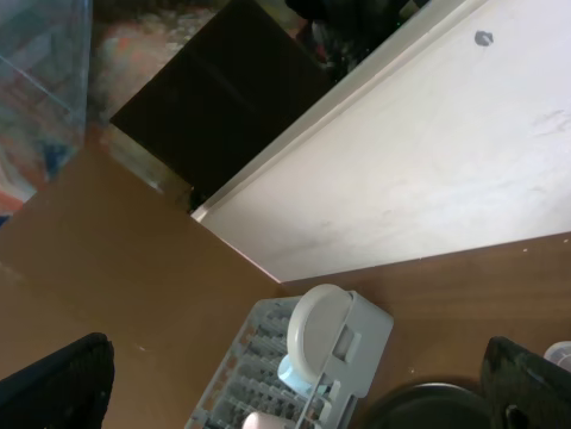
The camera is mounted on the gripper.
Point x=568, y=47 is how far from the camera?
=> approximately 382 mm
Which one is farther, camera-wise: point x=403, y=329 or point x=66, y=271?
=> point x=66, y=271
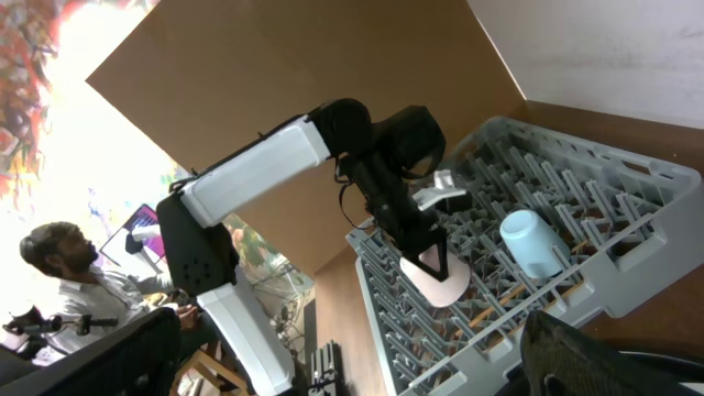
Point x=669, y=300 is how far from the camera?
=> approximately 415 mm
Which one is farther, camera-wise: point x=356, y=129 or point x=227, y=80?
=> point x=227, y=80
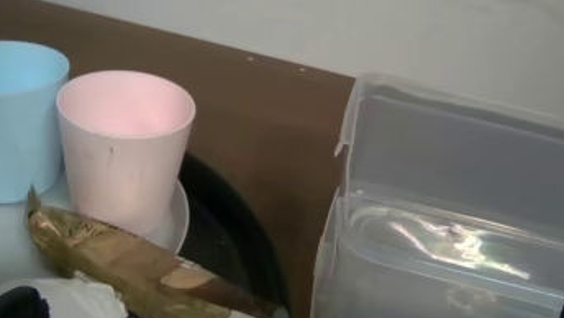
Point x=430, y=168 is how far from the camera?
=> approximately 393 mm
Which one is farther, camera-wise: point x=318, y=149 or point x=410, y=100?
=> point x=318, y=149
